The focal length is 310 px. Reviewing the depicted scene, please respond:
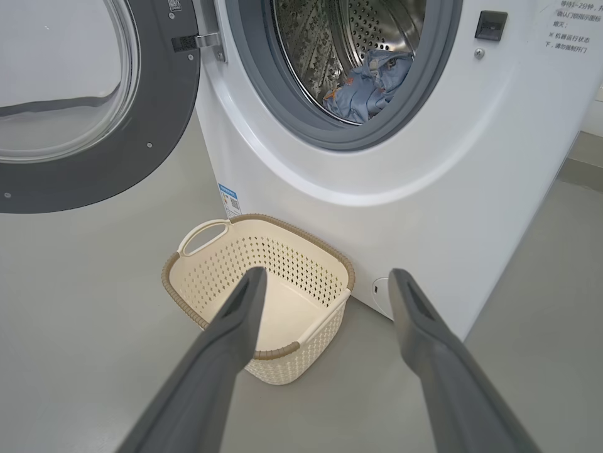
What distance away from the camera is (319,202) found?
495mm

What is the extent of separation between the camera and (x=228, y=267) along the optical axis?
63.0 cm

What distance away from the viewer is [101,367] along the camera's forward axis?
0.528 meters

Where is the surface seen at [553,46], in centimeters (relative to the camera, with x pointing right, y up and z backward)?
(18.8, 13.4, -21.3)

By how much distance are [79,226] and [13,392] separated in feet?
1.495

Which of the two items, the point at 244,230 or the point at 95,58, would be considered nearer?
the point at 95,58

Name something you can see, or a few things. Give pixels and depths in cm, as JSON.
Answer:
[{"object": "drum", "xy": [355, 38], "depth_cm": 59.2}, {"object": "clothes", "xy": [364, 92], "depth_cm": 50.2}, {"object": "gasket", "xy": [350, 140], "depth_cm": 42.1}]

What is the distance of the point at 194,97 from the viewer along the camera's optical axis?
49.6 centimetres

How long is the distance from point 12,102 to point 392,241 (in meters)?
0.508

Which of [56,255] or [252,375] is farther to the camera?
[56,255]

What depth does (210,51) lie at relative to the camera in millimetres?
489

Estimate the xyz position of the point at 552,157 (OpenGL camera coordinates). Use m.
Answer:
(0.215, 0.059, -0.250)

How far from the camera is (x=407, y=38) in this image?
0.603 metres

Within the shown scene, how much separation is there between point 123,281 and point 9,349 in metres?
0.216

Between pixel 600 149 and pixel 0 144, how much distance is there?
4.473 feet

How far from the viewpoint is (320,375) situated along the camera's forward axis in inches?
19.32

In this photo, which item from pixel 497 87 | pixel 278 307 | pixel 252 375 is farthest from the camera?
pixel 278 307

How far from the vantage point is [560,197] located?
829mm
